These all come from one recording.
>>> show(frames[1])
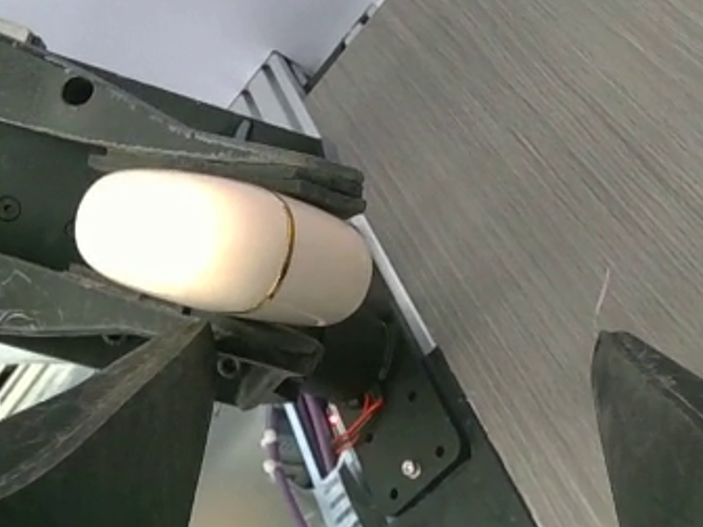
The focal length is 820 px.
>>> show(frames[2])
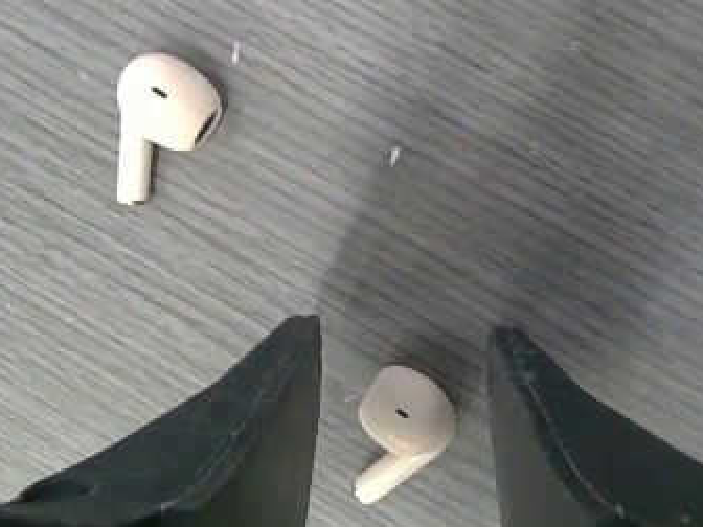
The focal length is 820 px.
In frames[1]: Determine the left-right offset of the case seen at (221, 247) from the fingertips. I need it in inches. 1.1in left
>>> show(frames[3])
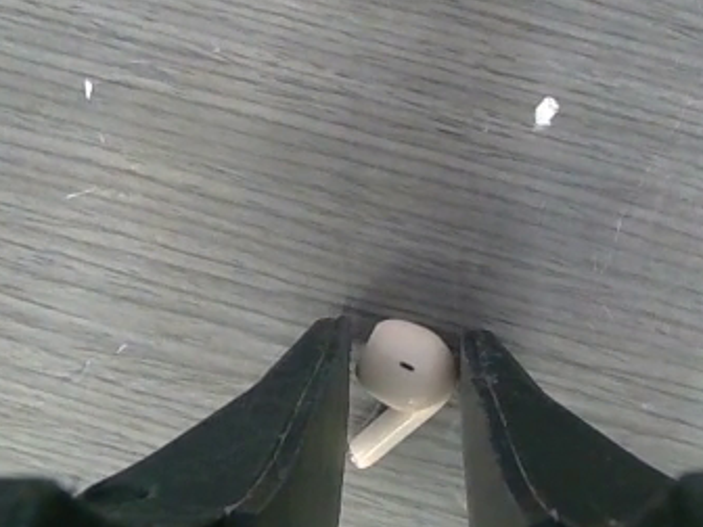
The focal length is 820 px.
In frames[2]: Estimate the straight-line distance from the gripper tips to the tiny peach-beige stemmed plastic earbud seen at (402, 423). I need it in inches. 0.6in
